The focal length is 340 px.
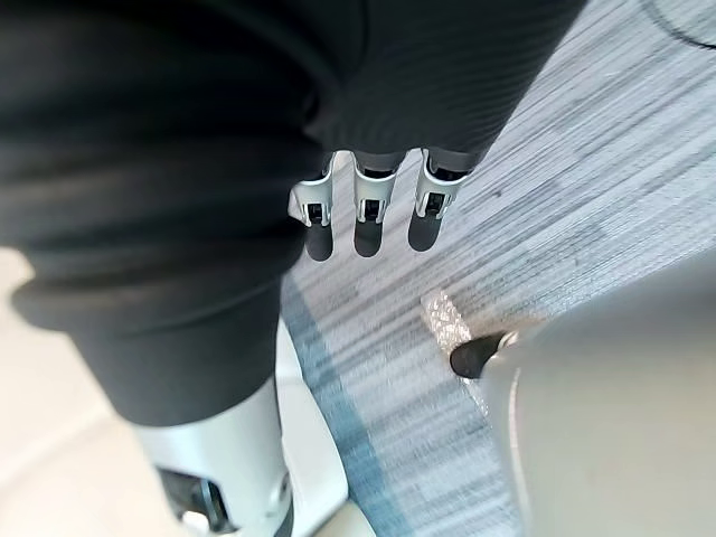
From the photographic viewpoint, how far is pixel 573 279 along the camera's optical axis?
0.513m

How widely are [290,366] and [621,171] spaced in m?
0.601

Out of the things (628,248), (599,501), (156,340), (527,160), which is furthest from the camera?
(527,160)

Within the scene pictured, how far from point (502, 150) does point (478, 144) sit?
1.903 ft

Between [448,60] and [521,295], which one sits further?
[521,295]

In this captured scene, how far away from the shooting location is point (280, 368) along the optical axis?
54.6 centimetres

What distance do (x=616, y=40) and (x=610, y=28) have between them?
0.027 meters

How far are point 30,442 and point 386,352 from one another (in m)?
0.487

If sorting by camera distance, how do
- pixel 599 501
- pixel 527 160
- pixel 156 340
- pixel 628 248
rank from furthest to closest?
pixel 527 160, pixel 628 248, pixel 599 501, pixel 156 340

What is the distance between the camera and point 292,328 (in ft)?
2.306

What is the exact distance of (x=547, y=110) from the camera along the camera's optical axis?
56.7cm

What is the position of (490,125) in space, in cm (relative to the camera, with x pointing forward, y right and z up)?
(8.2, 3.4, 3.8)

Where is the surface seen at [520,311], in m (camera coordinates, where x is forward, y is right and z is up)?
(0.535, 0.269, -0.047)

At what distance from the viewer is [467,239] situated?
1.924ft

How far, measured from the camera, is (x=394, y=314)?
0.616 m

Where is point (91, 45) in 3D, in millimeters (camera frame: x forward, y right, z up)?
(34, -26, 24)

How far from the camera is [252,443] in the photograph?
0.217ft

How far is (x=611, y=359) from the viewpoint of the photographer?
142mm

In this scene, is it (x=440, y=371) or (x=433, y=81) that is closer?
(x=433, y=81)

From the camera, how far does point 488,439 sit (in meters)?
0.521

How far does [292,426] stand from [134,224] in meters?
0.501

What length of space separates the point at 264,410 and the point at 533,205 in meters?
0.597

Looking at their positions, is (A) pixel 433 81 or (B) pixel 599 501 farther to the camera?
(B) pixel 599 501
